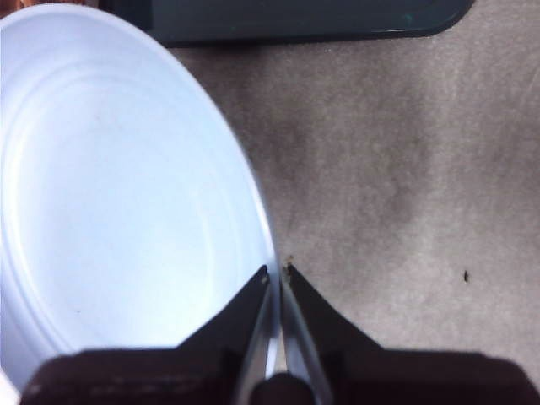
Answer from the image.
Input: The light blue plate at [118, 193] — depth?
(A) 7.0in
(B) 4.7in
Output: A
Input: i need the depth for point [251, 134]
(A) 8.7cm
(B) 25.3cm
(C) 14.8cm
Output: B
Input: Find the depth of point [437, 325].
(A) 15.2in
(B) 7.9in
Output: B
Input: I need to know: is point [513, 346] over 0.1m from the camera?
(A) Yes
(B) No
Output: A
